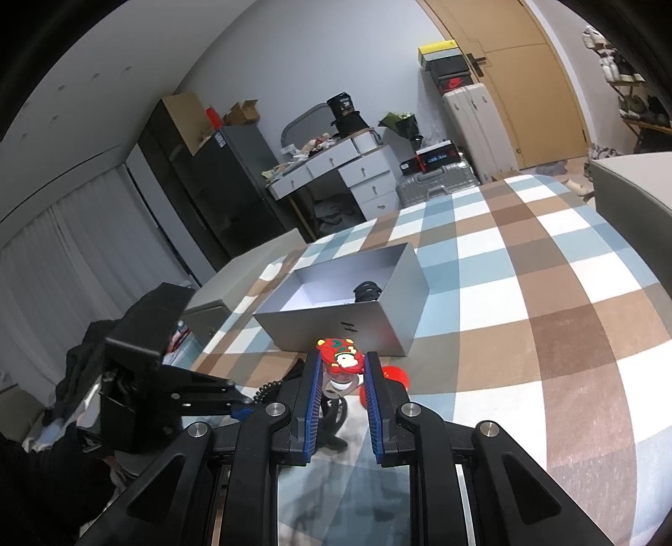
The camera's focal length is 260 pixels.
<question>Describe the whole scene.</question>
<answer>A black gripper with blue pads on its fingers reaches over a table or bed covered in a brown, blue and white checked cloth, with a small red decorated object between the fingertips. Behind it sits an open grey box with a black item inside. In the background are a white desk with drawers, a dark cabinet, a pale suitcase, a wooden door and a shoe rack.</answer>
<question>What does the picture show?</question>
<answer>A black two-fingered gripper at a small red decorated object, in front of an open grey box on a checked cloth in a room.</answer>
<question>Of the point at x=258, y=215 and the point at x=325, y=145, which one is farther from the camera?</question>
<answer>the point at x=258, y=215</answer>
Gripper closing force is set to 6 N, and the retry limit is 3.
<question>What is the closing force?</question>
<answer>6 N</answer>
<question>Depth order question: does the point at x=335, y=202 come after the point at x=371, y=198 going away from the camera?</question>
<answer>yes</answer>
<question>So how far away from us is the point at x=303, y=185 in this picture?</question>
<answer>1.84m</answer>
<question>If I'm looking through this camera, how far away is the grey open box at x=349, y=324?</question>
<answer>0.23m</answer>
